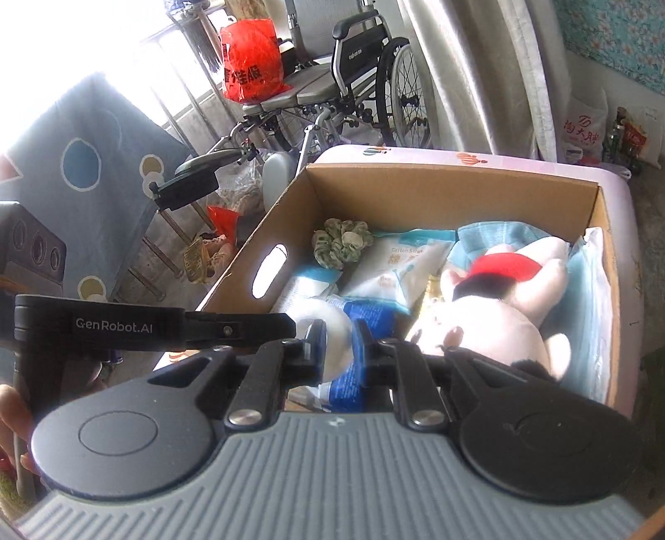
[request] Find the distance between point (362, 263) and point (123, 182).
[1] 868.4 centimetres
[2] 451.6 centimetres
[3] 234.8 centimetres
[4] 122.1 centimetres
[reply] [4] 122.1 centimetres
[request] Find the distance between point (186, 165) and point (128, 236).
[1] 14.7 centimetres
[2] 23.3 centimetres
[3] 58.5 centimetres
[4] 36.9 centimetres
[reply] [3] 58.5 centimetres
[request] Find the distance between point (574, 186) and point (234, 301).
[1] 42.1 centimetres
[2] 18.9 centimetres
[3] 28.2 centimetres
[reply] [1] 42.1 centimetres
[request] What depth would a depth sensor at the camera report for point (389, 88)?
[1] 192.4 centimetres
[2] 96.6 centimetres
[3] 48.5 centimetres
[4] 383.2 centimetres
[reply] [2] 96.6 centimetres
[request] Point (362, 263) farther than point (234, 301) by?
[1] 10.9 centimetres
[2] 7.5 centimetres
[3] 15.8 centimetres
[reply] [2] 7.5 centimetres
[request] Need the closer of point (186, 165) and point (123, 182) to the camera.
[1] point (123, 182)
[2] point (186, 165)
[reply] [2] point (186, 165)
[request] Checking: how far is point (128, 236) from my camera right now?
[1] 242.1 centimetres
[2] 116.4 centimetres
[reply] [2] 116.4 centimetres
